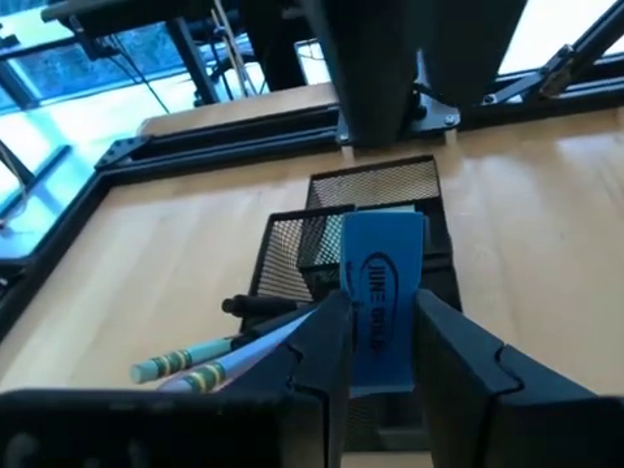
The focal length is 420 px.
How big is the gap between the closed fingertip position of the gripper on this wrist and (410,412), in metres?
0.142

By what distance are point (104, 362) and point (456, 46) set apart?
0.352 m

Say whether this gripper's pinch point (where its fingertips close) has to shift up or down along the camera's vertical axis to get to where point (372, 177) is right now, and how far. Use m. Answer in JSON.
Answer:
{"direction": "up", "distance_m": 0.074}

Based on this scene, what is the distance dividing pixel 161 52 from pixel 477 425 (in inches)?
131.45

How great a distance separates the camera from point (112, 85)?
10.664 feet

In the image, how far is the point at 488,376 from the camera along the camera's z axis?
6.1 centimetres

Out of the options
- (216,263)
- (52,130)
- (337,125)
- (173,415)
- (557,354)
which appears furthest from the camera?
(52,130)

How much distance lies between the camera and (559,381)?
59mm

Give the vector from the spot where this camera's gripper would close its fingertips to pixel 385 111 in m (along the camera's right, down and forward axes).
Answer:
(0.004, -0.056, 0.014)

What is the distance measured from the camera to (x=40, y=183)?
2.512m

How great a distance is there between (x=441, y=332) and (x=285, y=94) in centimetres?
54.6

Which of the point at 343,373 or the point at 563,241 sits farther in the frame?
the point at 563,241

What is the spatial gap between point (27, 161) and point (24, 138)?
0.423 meters

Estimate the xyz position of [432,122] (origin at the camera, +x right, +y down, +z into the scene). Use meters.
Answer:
(0.121, -0.111, 0.414)

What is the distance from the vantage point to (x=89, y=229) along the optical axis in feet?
1.603

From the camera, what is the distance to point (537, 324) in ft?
0.852

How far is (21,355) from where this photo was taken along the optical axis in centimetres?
37.3

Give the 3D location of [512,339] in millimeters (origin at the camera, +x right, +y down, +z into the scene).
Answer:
(128, 67, 258)

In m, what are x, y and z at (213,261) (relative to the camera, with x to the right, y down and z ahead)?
(-0.089, 0.026, 0.392)

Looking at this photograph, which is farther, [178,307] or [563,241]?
[178,307]

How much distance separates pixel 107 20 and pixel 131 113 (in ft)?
7.682

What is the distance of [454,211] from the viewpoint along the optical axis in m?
0.351

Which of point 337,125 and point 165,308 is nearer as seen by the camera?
point 165,308

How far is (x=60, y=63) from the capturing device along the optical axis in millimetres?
3176

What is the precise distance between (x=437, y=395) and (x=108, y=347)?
0.336m

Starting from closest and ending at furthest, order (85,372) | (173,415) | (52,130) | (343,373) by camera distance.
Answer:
(173,415) < (343,373) < (85,372) < (52,130)

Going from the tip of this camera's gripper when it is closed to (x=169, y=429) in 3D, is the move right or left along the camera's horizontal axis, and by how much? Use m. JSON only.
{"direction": "left", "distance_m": 0.030}
